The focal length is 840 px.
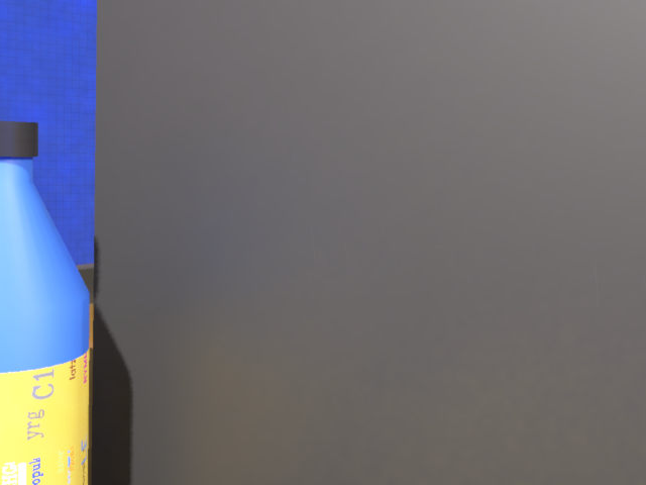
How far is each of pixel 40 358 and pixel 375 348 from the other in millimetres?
122

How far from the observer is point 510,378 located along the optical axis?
271mm

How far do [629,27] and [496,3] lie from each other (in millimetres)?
43

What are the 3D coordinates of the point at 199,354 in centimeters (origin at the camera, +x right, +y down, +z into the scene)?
(-5.2, 4.7, 35.4)

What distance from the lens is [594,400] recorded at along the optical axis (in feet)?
0.838

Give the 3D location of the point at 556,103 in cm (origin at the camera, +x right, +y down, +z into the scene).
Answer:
(7.1, -4.2, 25.5)

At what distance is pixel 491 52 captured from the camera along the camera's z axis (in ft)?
0.874

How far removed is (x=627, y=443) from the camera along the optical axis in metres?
0.250

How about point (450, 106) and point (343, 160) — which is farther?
point (343, 160)

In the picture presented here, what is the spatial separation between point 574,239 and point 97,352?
23.5 cm

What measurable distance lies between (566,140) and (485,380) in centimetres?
8.2

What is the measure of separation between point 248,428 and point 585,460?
138mm

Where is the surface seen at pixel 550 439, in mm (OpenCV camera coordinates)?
(71, 62, 264)

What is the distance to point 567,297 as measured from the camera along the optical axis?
0.846 feet

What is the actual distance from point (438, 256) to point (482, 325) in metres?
0.027

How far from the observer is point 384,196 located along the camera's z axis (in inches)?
11.57

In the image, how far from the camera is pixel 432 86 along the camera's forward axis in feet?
0.917

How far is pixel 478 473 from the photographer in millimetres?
280

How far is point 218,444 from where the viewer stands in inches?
13.81
